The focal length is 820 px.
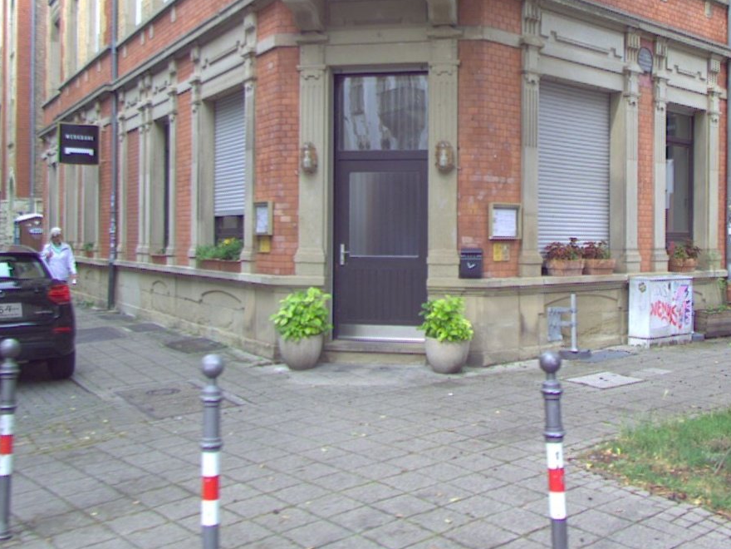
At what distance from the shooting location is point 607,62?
34.9 feet

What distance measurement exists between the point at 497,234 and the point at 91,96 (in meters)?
11.4

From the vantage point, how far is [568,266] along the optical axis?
10.2 m

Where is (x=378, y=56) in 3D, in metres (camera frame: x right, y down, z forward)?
(0.15, -2.44, 9.49)

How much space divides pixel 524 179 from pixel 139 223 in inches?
318

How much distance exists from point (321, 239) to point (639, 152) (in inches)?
184

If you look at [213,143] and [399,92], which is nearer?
[399,92]

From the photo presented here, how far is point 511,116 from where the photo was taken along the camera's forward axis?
31.2 feet

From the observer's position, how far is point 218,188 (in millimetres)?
12199

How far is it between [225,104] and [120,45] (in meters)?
5.60

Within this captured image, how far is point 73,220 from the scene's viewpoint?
20027 mm

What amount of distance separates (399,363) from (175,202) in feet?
18.1

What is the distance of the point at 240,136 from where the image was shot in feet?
36.9

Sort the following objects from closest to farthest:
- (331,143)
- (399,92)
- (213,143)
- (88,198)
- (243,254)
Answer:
1. (331,143)
2. (243,254)
3. (399,92)
4. (213,143)
5. (88,198)

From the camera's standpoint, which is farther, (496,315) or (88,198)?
(88,198)

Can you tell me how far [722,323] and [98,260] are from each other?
39.1 ft

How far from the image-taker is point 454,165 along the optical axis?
9.33 m

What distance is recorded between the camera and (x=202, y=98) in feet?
40.1

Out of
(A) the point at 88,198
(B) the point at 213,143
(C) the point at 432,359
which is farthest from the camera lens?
(A) the point at 88,198

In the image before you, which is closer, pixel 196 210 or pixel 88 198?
pixel 196 210

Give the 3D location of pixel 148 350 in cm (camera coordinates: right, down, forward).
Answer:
(-287, 95, 1114)

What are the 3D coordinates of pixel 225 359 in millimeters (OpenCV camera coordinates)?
(-1673, 983, 10103)

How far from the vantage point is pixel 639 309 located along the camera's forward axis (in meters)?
10.9
